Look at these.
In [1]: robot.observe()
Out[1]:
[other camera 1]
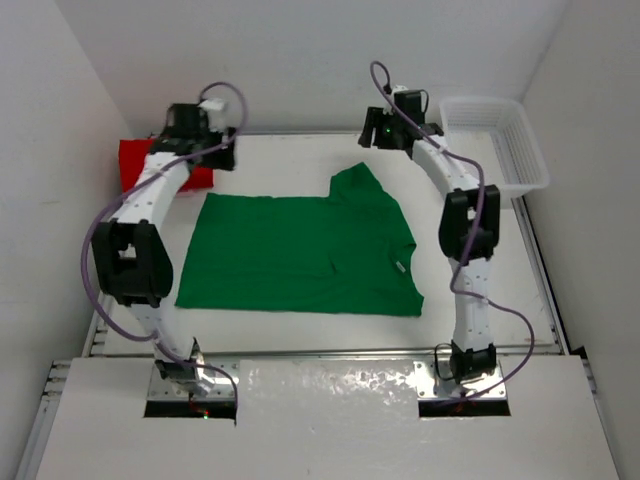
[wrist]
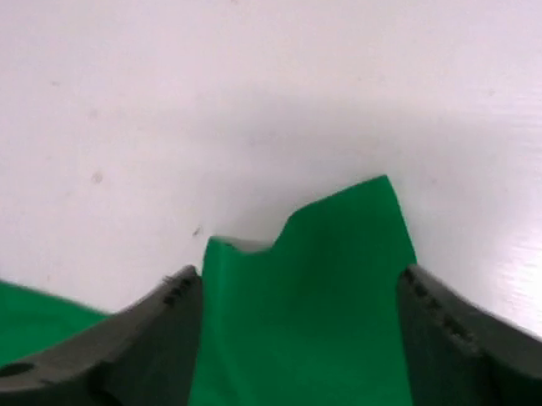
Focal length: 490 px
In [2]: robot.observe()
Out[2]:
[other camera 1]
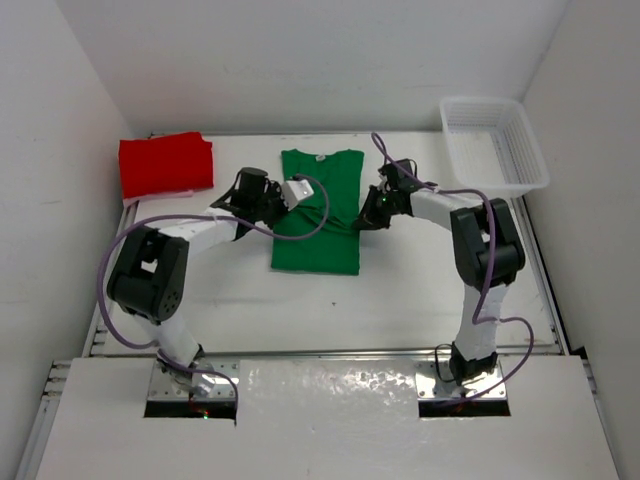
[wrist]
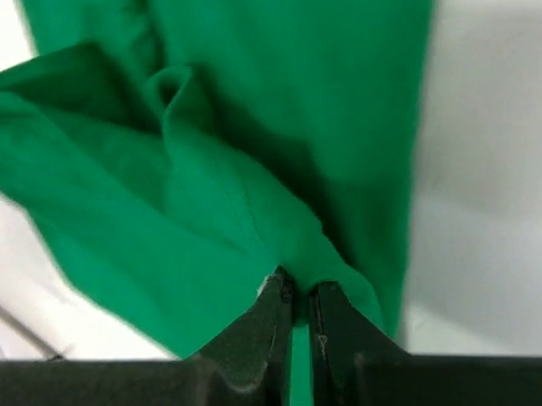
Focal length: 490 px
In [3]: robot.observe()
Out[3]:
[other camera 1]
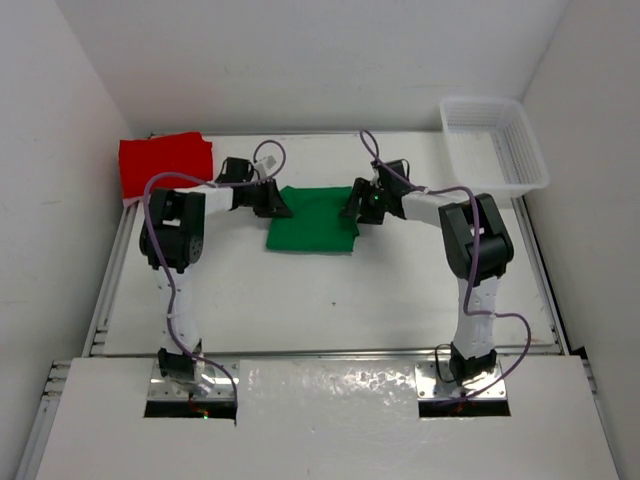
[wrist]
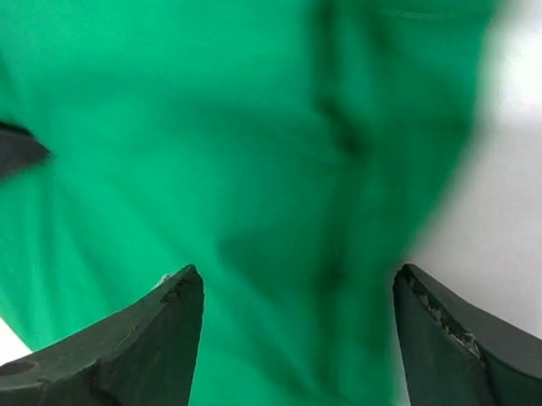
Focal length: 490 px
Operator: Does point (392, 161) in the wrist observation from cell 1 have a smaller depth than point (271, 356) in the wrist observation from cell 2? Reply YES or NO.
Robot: NO
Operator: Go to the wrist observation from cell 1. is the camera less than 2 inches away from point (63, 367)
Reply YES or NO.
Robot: NO
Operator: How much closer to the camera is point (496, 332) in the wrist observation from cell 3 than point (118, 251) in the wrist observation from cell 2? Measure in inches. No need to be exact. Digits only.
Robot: 6
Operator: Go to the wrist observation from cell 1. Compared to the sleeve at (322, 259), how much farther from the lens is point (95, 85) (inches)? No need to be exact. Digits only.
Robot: 3
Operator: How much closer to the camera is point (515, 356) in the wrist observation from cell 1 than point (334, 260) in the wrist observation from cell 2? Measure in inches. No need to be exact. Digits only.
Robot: 3
